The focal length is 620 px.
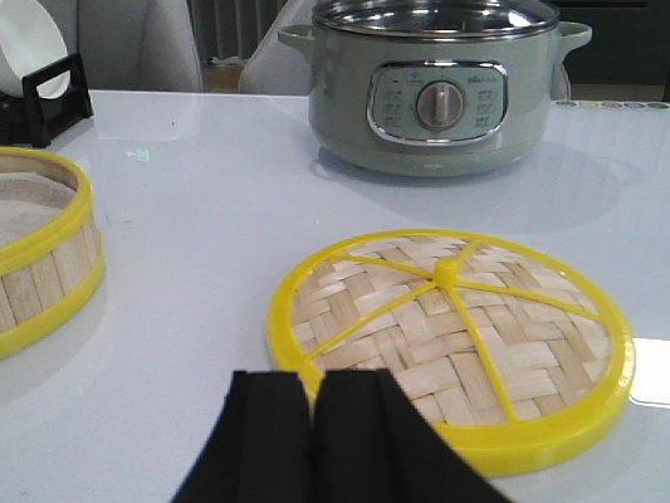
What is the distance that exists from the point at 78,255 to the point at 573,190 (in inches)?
17.33

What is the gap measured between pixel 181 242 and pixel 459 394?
27.7 centimetres

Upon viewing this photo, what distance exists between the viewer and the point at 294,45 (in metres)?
0.617

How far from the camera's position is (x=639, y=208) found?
56.4 centimetres

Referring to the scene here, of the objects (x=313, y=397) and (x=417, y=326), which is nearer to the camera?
(x=313, y=397)

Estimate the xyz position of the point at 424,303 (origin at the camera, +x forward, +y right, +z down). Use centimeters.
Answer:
(36.7, 5.2, 3.1)

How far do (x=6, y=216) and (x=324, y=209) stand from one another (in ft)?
0.857

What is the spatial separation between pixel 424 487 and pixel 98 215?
20.42 inches

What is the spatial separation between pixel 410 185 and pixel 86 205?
30.4 cm

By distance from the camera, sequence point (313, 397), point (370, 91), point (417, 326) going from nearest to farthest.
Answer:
point (313, 397)
point (417, 326)
point (370, 91)

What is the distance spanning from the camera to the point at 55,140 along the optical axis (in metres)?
0.704

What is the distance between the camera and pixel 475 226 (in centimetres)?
53.0

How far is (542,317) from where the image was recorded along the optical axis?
36.8 centimetres

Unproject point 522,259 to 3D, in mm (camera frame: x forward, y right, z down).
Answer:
(438, 130, 6)

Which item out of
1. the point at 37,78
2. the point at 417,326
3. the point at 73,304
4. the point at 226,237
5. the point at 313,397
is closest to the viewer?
the point at 313,397

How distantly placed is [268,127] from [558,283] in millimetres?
444

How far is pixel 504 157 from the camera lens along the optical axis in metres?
0.587

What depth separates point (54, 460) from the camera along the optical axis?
31.0 cm

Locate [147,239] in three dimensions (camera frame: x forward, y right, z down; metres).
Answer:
(0.508, -0.156, -0.010)

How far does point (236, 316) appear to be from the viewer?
0.417 meters

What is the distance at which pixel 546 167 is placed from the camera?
642mm

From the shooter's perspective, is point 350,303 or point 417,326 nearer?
point 417,326

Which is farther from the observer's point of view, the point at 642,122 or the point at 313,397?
the point at 642,122
